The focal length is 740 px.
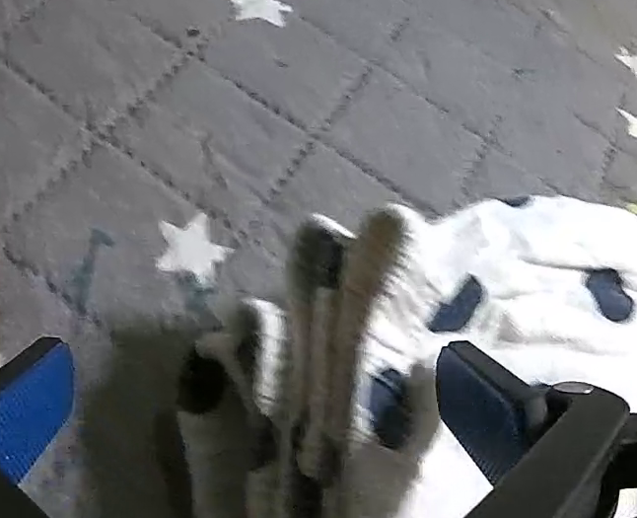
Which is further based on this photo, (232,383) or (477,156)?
(477,156)

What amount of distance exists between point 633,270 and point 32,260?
0.184 m

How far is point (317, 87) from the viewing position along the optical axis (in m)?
0.267

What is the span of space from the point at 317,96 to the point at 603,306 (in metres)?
0.129

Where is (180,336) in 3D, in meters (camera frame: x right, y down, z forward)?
(-0.038, 0.022, 0.201)

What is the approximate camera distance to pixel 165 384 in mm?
192

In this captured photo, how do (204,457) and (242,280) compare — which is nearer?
(204,457)

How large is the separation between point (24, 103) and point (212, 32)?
80 mm

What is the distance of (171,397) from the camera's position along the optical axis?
0.627ft

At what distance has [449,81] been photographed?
0.296 metres

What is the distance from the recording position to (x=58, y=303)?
7.58 inches

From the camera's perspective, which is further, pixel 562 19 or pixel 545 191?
pixel 562 19

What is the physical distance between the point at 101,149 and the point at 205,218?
4.1 centimetres

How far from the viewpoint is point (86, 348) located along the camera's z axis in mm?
189

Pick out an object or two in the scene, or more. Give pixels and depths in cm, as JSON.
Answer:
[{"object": "grey starred table", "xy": [151, 72], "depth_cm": 24.4}, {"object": "shorts", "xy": [595, 321], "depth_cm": 20.0}]

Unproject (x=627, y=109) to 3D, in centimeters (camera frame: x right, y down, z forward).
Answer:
(15.7, -7.1, 33.9)

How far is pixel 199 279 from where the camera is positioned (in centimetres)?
21.1

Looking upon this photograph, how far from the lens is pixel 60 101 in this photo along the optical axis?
0.225 m
